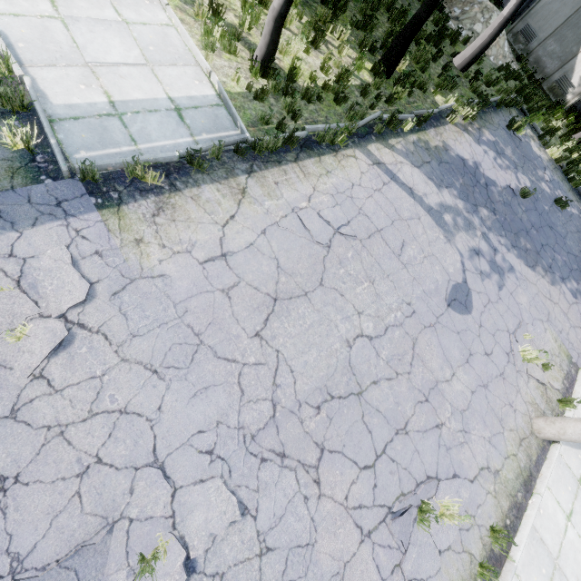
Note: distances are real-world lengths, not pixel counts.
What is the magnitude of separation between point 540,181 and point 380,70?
825 centimetres

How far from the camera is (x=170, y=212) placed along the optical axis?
4586 mm

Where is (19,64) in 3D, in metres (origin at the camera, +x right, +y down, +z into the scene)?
(-4.05, -3.39, 4.34)

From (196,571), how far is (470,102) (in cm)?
1451

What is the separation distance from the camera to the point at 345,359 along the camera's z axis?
508 centimetres

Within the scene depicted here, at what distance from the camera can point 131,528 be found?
3199 millimetres

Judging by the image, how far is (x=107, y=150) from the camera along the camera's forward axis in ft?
14.7

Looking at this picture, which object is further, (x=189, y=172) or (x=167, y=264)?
(x=189, y=172)

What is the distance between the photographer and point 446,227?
7754 mm

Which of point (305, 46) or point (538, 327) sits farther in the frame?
point (538, 327)

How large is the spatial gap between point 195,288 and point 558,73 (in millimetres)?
22494

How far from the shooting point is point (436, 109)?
9.48 m

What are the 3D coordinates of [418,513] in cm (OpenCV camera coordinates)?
(206, 361, 470)

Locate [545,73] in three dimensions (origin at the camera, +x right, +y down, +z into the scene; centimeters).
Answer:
(1392, -1184, 1588)

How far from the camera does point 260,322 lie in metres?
4.62

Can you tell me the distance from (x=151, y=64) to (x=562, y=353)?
478 inches

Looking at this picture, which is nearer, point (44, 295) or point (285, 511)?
point (44, 295)

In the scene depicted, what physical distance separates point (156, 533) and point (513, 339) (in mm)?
8307

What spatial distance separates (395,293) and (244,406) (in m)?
3.84

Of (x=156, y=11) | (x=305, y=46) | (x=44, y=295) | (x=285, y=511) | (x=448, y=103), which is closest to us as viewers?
(x=44, y=295)

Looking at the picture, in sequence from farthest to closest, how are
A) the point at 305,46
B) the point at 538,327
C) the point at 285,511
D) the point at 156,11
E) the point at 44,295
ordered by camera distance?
the point at 538,327 > the point at 305,46 > the point at 156,11 > the point at 285,511 > the point at 44,295

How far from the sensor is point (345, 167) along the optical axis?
6.79 metres

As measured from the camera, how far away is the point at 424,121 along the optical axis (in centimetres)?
912
